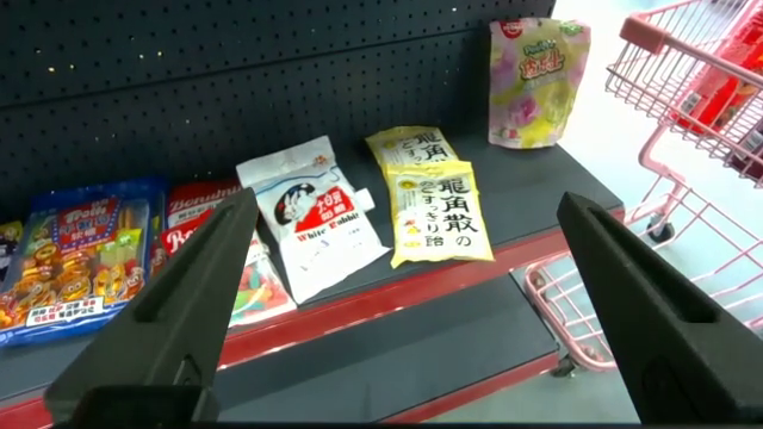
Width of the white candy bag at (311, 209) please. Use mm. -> 123
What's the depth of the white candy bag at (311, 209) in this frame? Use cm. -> 52.3
